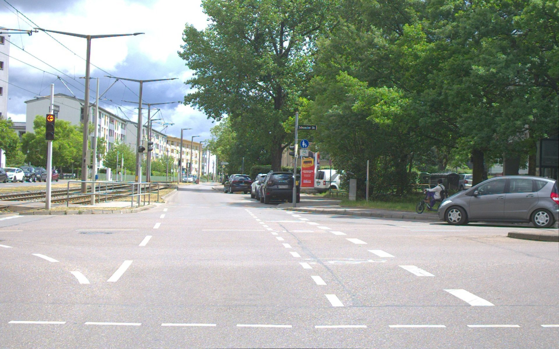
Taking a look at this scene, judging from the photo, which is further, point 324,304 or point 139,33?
point 139,33

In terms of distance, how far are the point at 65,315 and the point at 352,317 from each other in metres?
2.84

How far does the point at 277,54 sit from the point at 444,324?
7052 cm

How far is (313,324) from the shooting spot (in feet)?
31.0

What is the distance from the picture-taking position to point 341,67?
2012 inches

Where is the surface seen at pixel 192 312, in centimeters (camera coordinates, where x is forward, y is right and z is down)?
(1026, -87, 145)

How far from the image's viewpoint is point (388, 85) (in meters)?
45.7

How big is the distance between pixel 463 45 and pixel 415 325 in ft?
94.1

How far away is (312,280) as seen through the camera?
43.0ft

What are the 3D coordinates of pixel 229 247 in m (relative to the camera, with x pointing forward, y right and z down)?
(18.47, -0.89, 1.40)

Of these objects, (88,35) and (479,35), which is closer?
(479,35)

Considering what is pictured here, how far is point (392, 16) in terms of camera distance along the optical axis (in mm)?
47182

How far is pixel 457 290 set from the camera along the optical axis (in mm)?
12171

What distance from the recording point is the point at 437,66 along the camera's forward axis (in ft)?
142

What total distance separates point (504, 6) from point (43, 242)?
24.3 metres

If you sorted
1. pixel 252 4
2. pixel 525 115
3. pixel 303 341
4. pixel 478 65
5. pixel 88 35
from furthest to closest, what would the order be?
pixel 252 4
pixel 88 35
pixel 478 65
pixel 525 115
pixel 303 341

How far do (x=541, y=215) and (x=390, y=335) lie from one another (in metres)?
21.9

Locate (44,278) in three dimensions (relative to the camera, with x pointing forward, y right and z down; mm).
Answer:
(12681, -2966, 1362)

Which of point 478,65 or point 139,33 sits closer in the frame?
point 478,65

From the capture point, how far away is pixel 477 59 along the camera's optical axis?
41.0 meters

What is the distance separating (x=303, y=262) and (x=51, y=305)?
6037 millimetres

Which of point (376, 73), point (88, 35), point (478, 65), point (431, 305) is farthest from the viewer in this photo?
point (88, 35)

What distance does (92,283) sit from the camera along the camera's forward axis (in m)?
12.2
